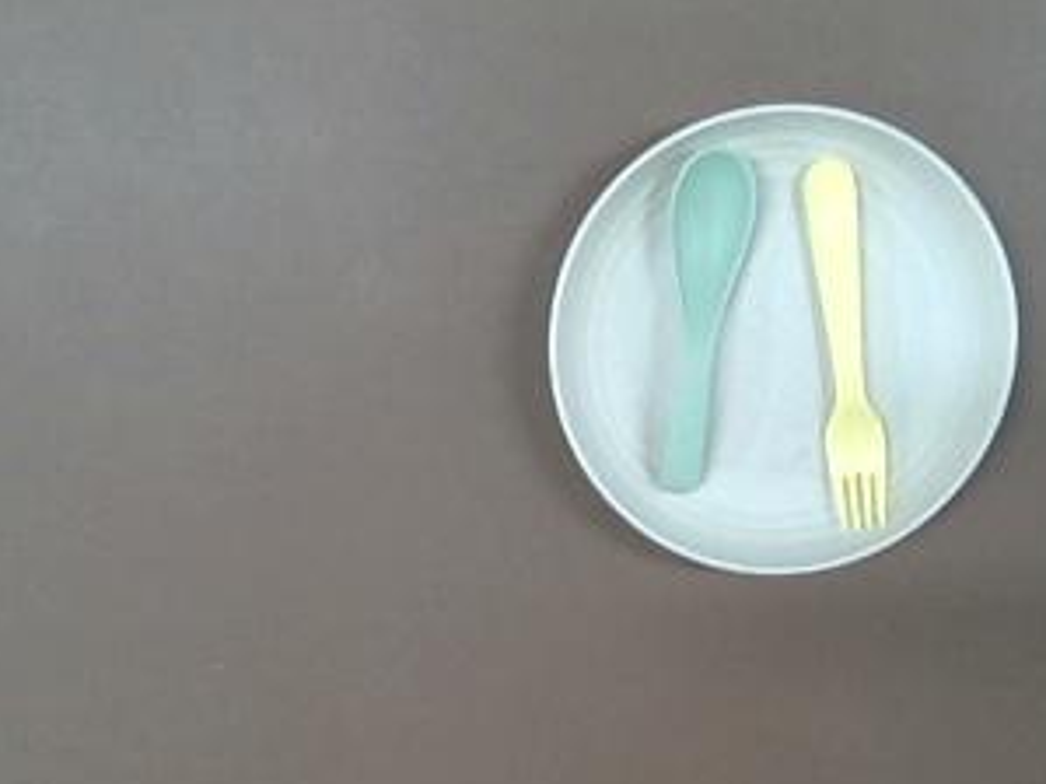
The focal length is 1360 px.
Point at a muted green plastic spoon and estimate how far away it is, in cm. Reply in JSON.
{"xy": [715, 197], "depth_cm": 56.9}
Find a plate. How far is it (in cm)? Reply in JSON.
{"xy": [939, 281], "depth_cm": 58.8}
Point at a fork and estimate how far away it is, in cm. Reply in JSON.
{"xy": [830, 187], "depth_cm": 57.4}
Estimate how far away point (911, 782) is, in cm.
64.2
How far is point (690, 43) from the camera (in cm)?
57.4
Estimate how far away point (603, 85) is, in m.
0.578
